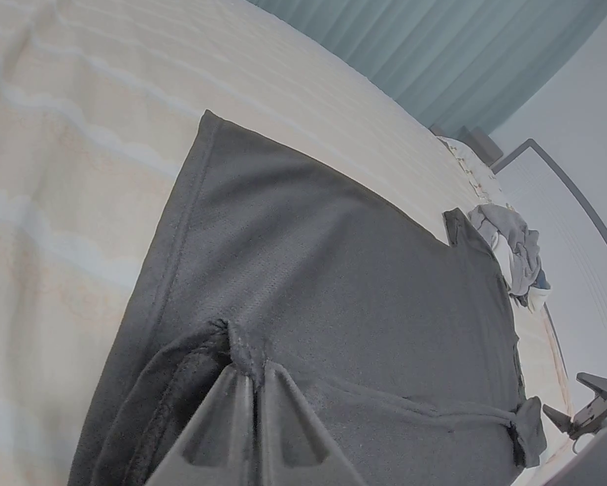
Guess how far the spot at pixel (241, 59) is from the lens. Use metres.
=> 0.311 m.
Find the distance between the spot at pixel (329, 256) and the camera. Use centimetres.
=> 18.2 cm.
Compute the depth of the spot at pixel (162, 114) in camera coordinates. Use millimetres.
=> 162 mm.
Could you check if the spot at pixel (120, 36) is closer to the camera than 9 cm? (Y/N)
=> N.
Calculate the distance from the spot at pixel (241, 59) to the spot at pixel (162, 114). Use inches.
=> 8.8 in.
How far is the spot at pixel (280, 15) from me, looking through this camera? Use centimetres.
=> 106.5 cm.
